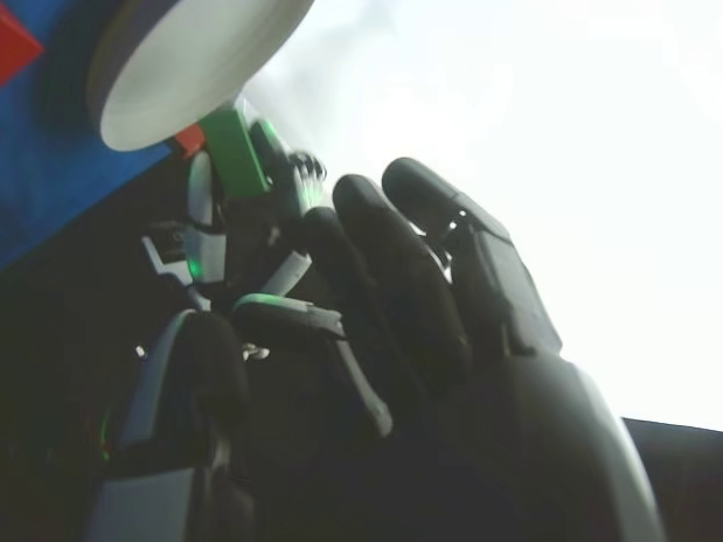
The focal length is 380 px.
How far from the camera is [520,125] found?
402mm

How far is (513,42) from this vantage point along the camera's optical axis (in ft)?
1.17

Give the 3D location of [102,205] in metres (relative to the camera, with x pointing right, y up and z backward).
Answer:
(-0.274, 0.070, -0.430)

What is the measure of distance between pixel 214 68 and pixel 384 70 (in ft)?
0.58

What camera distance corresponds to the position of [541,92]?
1.224ft

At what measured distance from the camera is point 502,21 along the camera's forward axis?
0.35 m

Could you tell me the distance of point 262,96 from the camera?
1.654 ft

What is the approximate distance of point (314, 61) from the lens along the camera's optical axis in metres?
0.45

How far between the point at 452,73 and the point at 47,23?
0.33 m

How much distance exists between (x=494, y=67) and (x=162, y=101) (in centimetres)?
29.9

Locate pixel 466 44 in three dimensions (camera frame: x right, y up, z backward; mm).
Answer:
(102, 219, -375)

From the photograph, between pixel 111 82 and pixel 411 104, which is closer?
pixel 111 82

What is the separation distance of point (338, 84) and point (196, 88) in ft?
0.57

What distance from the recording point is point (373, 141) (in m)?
0.49

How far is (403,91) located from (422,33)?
0.06m

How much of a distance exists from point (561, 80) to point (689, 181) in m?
0.16

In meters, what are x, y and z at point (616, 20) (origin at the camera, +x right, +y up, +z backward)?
(0.212, 0.209, -0.311)

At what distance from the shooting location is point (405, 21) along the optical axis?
38.4cm

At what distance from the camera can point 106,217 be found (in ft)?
1.43

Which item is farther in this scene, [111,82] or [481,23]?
[481,23]
